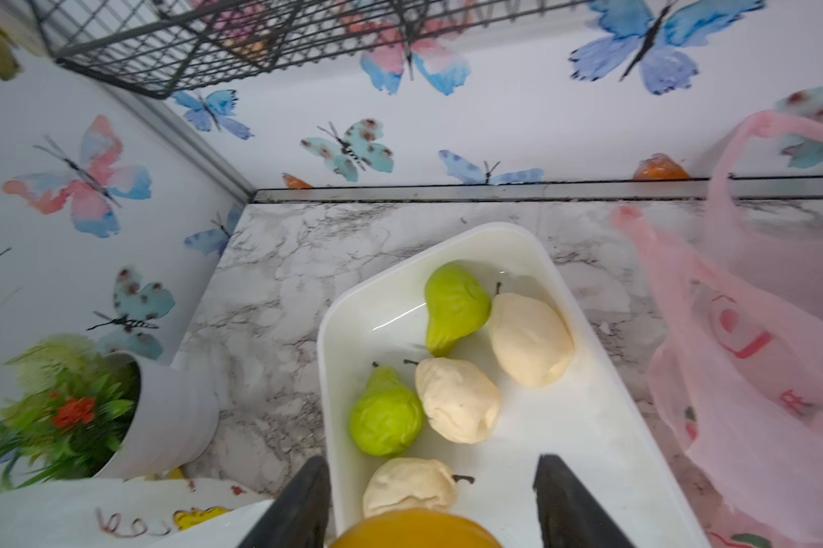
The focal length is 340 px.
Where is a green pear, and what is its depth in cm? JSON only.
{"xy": [458, 300], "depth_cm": 33.8}
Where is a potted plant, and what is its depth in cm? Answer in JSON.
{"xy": [109, 416], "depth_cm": 32.9}
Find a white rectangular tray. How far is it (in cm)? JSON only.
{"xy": [576, 418], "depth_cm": 31.5}
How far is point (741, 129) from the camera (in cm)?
32.6
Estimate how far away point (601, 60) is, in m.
0.309
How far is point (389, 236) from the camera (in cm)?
47.9
